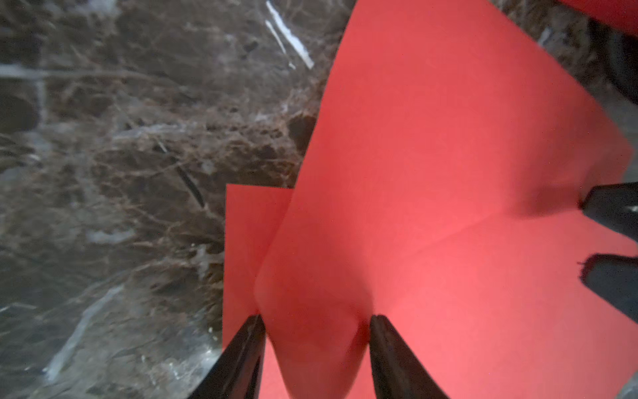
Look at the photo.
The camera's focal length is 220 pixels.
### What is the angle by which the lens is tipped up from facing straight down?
15°

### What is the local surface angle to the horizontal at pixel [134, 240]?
0°

